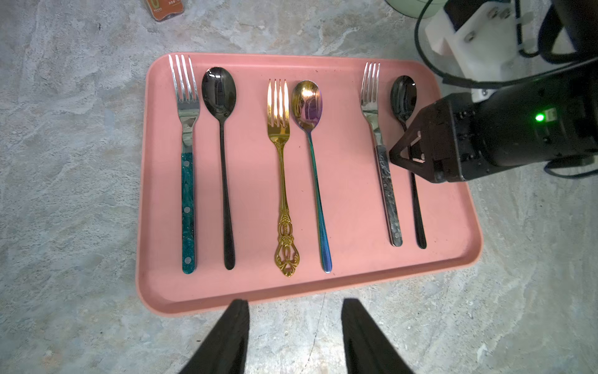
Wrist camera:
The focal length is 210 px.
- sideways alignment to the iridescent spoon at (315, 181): Right: 23 millimeters.
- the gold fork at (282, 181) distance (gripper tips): 156 millimeters.
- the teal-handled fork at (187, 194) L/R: Left.
